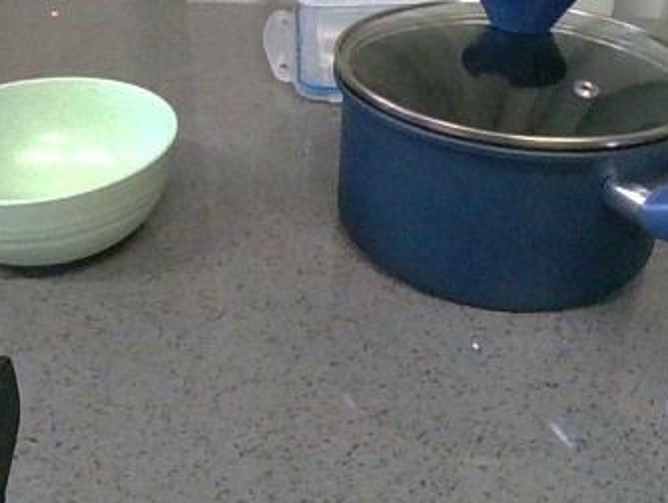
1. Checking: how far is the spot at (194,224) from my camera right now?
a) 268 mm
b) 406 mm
b
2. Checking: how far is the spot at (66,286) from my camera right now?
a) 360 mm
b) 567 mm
a
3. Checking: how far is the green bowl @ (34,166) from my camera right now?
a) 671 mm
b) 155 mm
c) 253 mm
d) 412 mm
d
